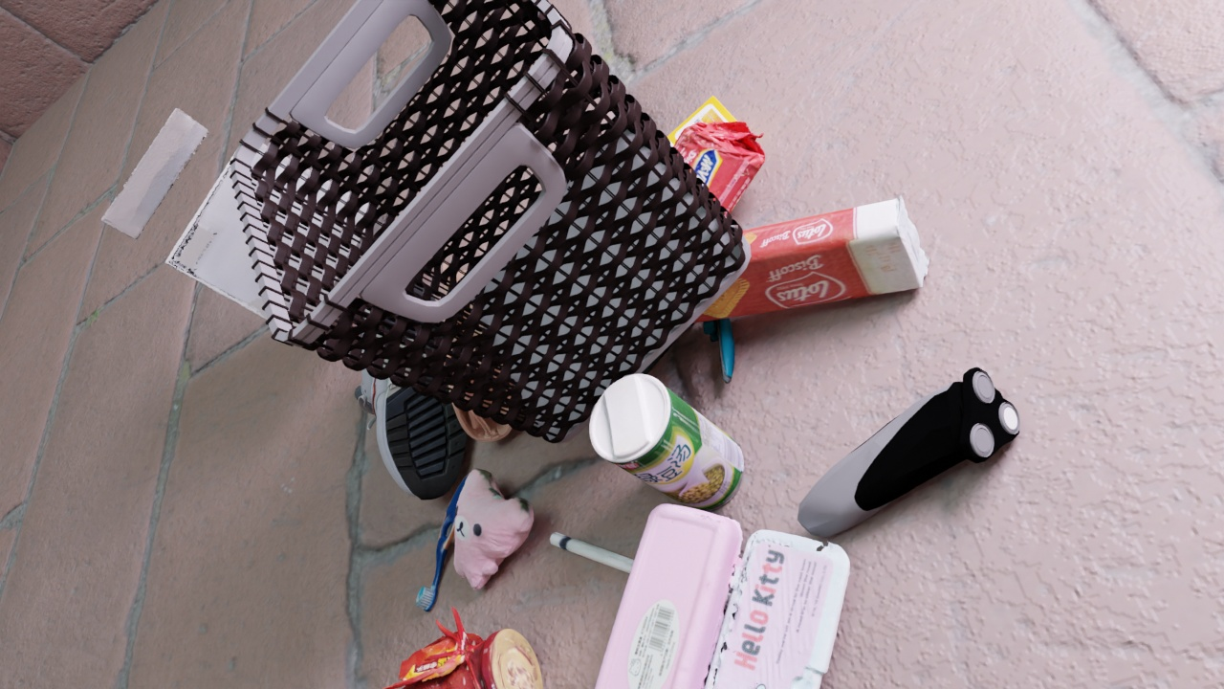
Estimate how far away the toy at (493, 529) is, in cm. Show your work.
Edge pixels: (519, 497), (460, 574)
Physical span ≈ 8.6 cm
Span in pixels = √((519 − 460)² + (574 − 497)²) = 97 px
Focal length ≈ 880 px
Distance from the camera = focal length × physical span / span in pixels = 880 × 8.6 / 97 = 78.0 cm
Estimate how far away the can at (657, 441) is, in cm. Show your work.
Edge pixels: (599, 398), (736, 489)
Physical span ≈ 12.3 cm
Span in pixels = √((736 − 599)² + (489 − 398)²) = 164 px
Distance from the camera = focal length × physical span / span in pixels = 880 × 12.3 / 164 = 66.0 cm
